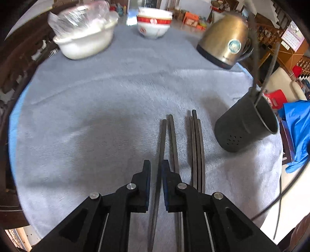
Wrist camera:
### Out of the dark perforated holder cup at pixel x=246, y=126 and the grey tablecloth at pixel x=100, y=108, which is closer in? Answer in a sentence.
In this photo, of the dark perforated holder cup at pixel x=246, y=126 and the grey tablecloth at pixel x=100, y=108, the one closer to the camera is the dark perforated holder cup.

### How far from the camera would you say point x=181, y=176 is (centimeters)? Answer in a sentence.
The estimated depth of point x=181, y=176 from the camera is 15.8 cm.

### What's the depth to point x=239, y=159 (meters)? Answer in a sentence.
In this image, the depth of point x=239, y=159 is roughly 0.184 m.

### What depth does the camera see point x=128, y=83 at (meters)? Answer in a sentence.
Point x=128, y=83 is at a depth of 0.209 m.

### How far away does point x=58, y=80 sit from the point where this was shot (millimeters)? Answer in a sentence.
Point x=58, y=80 appears at a camera distance of 189 mm.

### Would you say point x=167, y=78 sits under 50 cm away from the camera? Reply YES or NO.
YES

